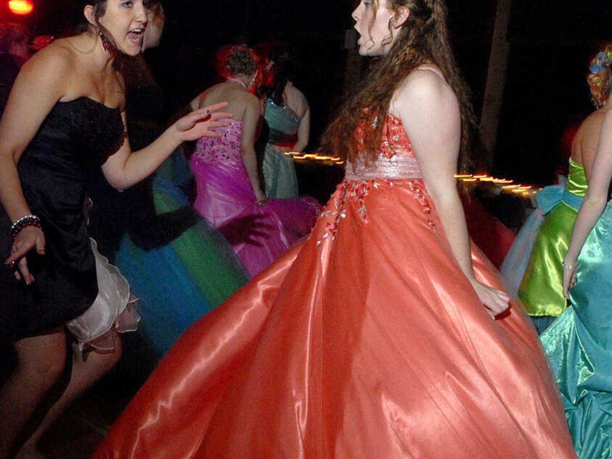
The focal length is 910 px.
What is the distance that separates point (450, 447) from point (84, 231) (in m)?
1.35

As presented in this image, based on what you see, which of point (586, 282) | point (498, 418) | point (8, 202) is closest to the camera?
point (498, 418)

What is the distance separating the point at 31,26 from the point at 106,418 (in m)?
7.11

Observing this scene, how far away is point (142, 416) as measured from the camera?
248 centimetres

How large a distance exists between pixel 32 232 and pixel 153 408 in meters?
0.58

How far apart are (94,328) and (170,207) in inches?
47.6

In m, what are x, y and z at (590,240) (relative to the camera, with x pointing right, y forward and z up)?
(1.00, 3.15, -0.04)

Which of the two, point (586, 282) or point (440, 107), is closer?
point (440, 107)

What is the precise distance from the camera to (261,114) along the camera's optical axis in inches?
198

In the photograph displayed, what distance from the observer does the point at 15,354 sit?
4157 millimetres

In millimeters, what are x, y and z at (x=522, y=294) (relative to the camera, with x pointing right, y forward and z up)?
(879, 3658, -266)

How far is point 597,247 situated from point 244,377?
1.47 m

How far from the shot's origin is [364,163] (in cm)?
245

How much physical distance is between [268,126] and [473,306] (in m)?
4.07

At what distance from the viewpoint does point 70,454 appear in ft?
10.5

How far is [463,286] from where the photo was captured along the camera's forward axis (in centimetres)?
230

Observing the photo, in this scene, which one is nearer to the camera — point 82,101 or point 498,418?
point 498,418

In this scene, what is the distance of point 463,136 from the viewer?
2.61 metres

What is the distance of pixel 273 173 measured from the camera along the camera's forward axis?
20.5ft

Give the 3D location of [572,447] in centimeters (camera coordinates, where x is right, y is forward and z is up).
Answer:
(67, 226, -55)

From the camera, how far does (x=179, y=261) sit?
3.86 meters

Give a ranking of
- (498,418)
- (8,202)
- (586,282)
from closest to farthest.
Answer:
(498,418), (8,202), (586,282)

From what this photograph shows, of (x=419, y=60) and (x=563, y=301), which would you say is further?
(x=563, y=301)
